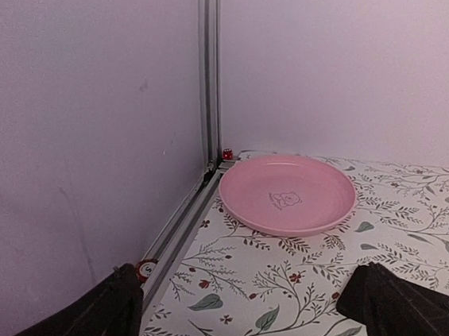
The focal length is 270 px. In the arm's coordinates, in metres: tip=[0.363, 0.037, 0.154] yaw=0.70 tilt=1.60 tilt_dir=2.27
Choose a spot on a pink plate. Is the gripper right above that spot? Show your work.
Pink plate: at (281, 195)
Spot straight below the gripper: below the picture
Gap right in the picture ≈ 0.045 m
Gap up in the picture ≈ 0.275 m
Picture right, in the arm's axes = (cos(yaw), sin(yaw)) = (cos(0.70), sin(0.70)) = (0.765, 0.644)
Picture up, in the arm's axes = (-sin(yaw), cos(yaw)) = (-0.644, 0.765)
Move = gap right × picture right + gap up × picture up = 0.045 × (0.765, 0.644) + 0.275 × (-0.644, 0.765) = (-0.143, 0.239) m
New position = tip + move = (0.363, 0.037) + (-0.143, 0.239) = (0.220, 0.276) m
Length of the move = √((-0.143)² + 0.239²) = 0.279 m
Lined up (within 0.02 m)? 0.279 ≥ 0.02, so no
